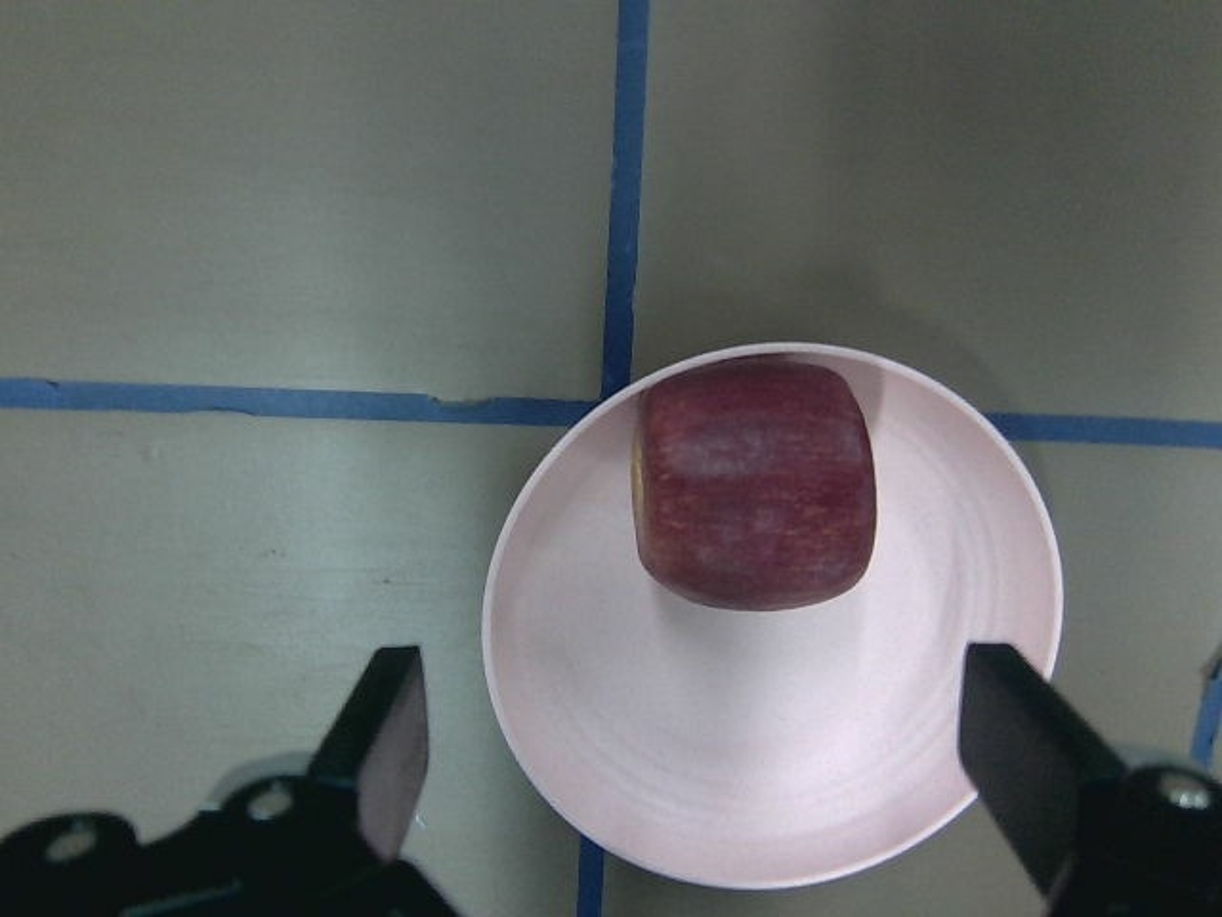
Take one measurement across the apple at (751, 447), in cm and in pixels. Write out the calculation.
Real span ≈ 7.3 cm
Edge pixels: (748, 357), (759, 611)
Span in pixels = sqrt((759 - 748)^2 + (611 - 357)^2) = 254 px
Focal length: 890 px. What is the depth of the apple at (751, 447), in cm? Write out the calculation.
Depth = focal length * real span / span in pixels = 890 * 7.3 / 254 = 25.6 cm
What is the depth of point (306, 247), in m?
0.288
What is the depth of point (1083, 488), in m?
0.322
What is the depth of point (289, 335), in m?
0.294
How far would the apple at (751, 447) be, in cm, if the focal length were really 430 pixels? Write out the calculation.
Depth = focal length * real span / span in pixels = 430 * 7.3 / 254 = 12.4 cm
